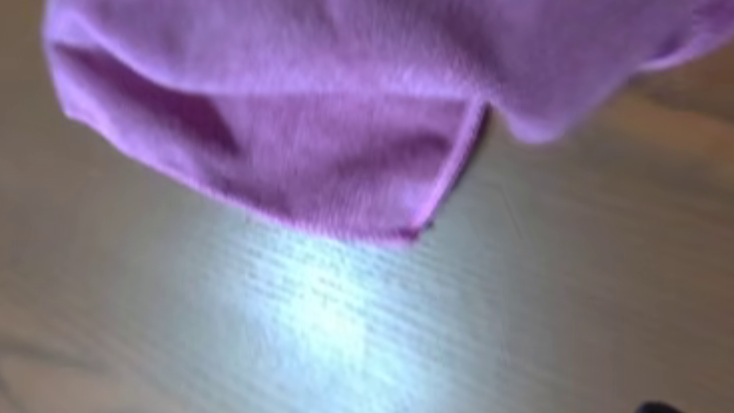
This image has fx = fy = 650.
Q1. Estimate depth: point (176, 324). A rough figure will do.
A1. Depth: 29 centimeters.

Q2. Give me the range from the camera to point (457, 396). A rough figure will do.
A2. Looks like 25 centimeters.

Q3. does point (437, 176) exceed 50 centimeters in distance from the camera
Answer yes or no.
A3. no

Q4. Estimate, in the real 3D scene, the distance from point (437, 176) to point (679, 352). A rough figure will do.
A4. Around 10 centimeters, point to point.

